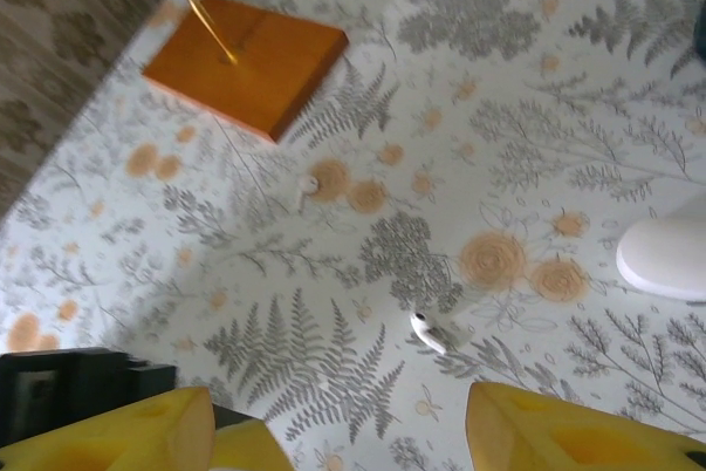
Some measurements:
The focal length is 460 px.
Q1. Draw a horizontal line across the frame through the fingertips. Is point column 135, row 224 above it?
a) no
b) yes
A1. b)

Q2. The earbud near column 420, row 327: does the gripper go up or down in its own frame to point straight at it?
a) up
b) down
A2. b)

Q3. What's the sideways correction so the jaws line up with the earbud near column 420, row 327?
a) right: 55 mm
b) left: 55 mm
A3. a)

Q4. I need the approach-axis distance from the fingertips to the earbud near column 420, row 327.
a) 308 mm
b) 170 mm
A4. b)

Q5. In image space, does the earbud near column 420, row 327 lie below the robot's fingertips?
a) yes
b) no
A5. b)

